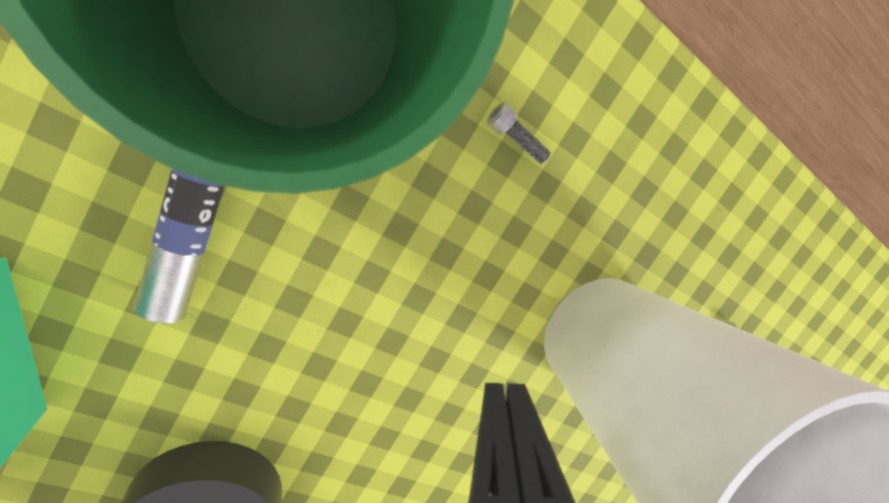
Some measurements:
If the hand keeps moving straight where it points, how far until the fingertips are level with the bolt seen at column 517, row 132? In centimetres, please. ~8.8 cm.
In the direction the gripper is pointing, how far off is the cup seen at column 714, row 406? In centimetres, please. ~2.1 cm.
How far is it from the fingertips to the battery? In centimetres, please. ~10.2 cm.
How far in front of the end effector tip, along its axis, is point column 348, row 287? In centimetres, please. ~7.3 cm.
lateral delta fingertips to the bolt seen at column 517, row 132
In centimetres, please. Right by 1.0 cm.
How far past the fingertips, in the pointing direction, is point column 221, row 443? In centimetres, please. ~5.3 cm.
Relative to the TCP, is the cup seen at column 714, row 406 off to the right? Yes.
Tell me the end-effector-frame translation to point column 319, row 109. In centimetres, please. Left by 5.2 cm, then up by 4.9 cm, then forward by 7.2 cm.
